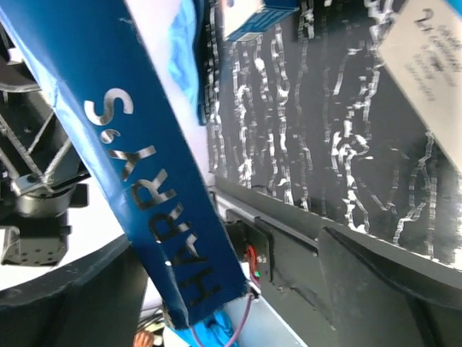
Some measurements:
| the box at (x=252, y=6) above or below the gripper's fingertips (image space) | above |
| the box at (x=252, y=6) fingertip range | 232 millimetres |
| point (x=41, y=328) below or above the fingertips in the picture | below |
